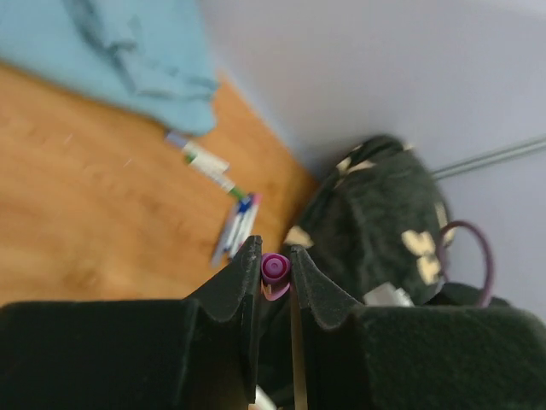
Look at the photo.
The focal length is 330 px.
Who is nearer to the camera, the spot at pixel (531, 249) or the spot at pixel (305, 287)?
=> spot at pixel (305, 287)
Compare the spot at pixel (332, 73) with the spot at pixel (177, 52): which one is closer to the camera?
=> spot at pixel (177, 52)
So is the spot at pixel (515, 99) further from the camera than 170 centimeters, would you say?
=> nope
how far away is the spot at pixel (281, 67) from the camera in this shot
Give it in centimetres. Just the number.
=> 63.6
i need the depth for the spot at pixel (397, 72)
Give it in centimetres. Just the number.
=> 65.6
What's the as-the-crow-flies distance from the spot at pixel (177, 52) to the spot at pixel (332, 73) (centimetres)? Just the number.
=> 32.9
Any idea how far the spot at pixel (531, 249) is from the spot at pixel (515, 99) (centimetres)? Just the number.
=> 34.5
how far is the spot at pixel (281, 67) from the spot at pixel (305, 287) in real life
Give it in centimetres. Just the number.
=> 61.6
